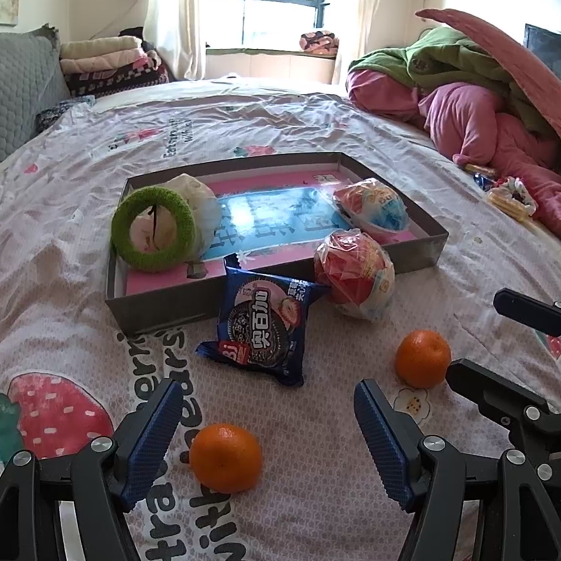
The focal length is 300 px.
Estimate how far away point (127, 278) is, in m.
0.234
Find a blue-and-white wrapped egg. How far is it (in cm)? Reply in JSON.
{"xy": [373, 206], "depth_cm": 25.3}
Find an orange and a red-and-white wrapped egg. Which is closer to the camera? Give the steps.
Orange: pixel (226, 457), depth ≈ 13.0 cm
Red-and-white wrapped egg: pixel (354, 274), depth ≈ 17.2 cm
Comparison: 13.0 < 17.2
Closer to the camera: orange
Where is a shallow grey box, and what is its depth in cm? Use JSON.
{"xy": [160, 306], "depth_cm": 19.6}
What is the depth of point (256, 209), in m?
0.317
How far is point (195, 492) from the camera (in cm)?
13.5
